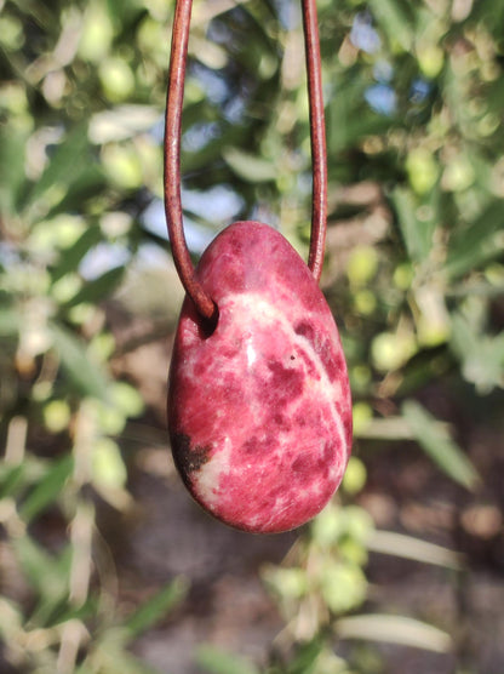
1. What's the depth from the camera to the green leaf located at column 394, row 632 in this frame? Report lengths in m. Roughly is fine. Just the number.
0.46
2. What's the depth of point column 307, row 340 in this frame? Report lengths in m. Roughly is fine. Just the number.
0.22
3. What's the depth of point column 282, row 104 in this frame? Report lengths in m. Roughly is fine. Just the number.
0.38
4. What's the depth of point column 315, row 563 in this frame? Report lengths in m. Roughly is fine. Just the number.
0.45
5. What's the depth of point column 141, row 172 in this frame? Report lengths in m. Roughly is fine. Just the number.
0.39
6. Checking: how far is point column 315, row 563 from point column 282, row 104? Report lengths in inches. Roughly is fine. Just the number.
6
